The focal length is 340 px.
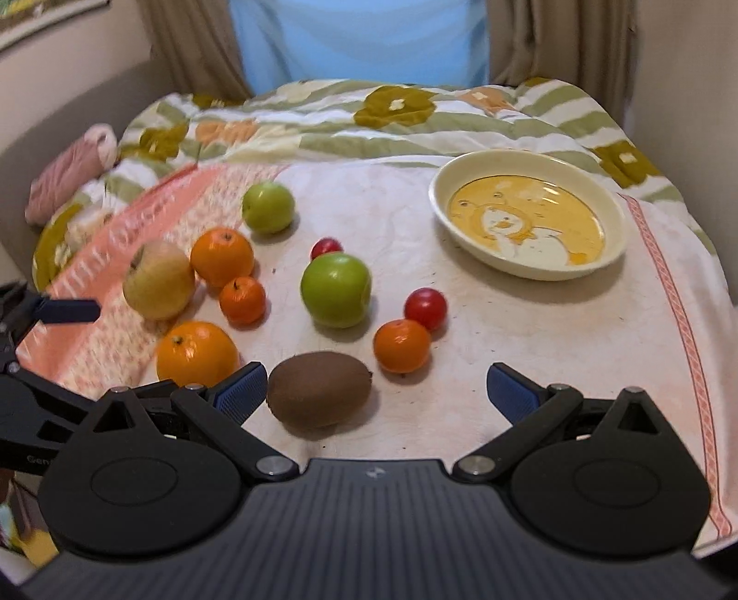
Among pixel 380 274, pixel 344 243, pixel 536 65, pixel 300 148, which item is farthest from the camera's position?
pixel 536 65

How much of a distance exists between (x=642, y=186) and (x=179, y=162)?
51.49 inches

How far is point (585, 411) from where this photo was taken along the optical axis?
0.078m

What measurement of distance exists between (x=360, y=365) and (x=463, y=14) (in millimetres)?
1542

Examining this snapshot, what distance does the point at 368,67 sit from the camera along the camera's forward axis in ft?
4.353

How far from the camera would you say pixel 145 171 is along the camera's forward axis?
853mm

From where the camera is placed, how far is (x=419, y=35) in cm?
119.5

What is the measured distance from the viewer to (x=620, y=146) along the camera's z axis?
738 mm

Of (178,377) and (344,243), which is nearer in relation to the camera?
(178,377)

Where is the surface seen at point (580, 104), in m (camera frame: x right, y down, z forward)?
(0.664, -0.576, 0.848)

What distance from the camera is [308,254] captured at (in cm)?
31.6

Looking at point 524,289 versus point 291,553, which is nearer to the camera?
point 291,553

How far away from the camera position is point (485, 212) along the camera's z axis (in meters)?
0.325

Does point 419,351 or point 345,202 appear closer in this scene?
point 419,351

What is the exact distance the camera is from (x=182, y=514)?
38mm

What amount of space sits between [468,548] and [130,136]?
1.472 metres

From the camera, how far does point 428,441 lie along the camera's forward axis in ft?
0.626

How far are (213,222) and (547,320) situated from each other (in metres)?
0.365

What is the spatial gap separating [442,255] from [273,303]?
0.150 metres

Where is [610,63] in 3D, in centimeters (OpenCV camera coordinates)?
(96.0, -89.3, 93.0)

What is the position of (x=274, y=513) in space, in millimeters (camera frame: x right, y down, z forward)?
(-16, 36, 44)

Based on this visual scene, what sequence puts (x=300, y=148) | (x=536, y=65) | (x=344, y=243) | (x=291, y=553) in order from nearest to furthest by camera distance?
1. (x=291, y=553)
2. (x=344, y=243)
3. (x=300, y=148)
4. (x=536, y=65)

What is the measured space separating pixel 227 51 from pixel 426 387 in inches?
65.19
